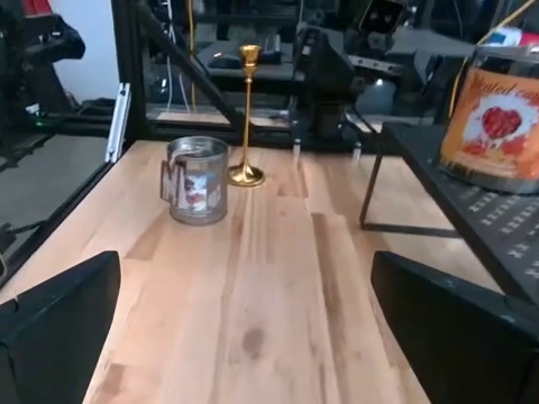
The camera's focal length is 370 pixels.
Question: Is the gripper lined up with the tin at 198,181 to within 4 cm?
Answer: no

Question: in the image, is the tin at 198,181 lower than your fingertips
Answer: No.

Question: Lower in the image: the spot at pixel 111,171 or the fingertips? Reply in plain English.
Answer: In the image, the fingertips appear lower than the spot at pixel 111,171.

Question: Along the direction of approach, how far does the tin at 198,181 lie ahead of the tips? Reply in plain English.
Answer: Around 31.4 cm forward.

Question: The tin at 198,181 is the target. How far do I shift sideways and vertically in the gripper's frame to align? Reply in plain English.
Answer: It's 3.5 cm left and 7.2 cm down.

